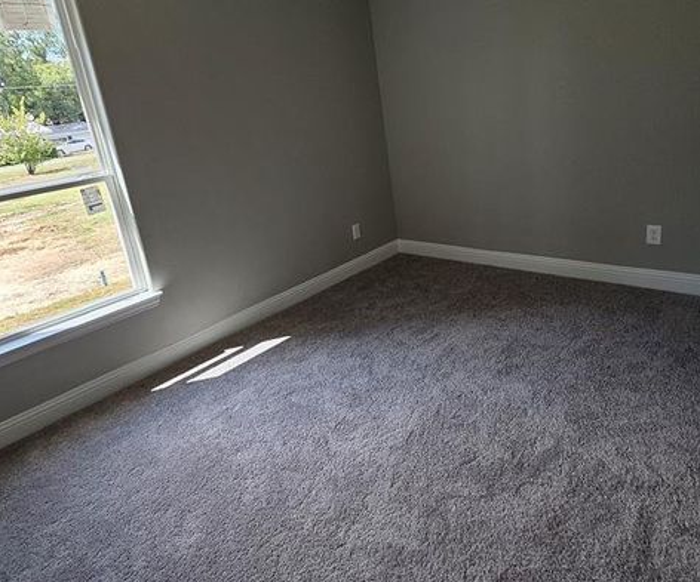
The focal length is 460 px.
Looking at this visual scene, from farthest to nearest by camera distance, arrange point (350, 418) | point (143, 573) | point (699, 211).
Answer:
point (699, 211), point (350, 418), point (143, 573)

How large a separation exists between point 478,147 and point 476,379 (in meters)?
1.81

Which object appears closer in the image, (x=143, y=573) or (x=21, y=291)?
(x=143, y=573)

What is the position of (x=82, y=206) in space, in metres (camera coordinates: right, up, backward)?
(-1.43, 0.46, -2.41)

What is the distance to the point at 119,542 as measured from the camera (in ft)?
5.70

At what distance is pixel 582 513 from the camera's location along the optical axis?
62.5 inches

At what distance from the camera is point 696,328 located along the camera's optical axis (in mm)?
2454

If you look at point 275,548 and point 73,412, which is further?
point 73,412

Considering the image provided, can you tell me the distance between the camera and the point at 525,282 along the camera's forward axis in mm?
3250

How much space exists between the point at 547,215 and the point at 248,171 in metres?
2.06

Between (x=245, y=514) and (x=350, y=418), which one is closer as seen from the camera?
(x=245, y=514)

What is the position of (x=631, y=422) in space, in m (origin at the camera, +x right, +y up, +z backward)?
(1.10, -0.50, -1.92)

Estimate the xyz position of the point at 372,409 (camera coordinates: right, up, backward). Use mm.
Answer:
(104, -525, -2224)

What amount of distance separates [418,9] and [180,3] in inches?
67.4

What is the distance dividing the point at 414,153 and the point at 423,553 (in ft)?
9.55

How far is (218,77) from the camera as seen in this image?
2.68 m

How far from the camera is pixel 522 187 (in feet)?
10.5

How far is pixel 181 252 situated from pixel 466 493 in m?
1.99

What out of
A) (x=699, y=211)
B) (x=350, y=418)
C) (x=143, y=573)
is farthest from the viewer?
(x=699, y=211)

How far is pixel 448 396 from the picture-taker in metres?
2.23

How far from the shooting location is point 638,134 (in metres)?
2.63

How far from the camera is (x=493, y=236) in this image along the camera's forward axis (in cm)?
352

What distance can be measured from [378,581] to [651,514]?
2.84ft
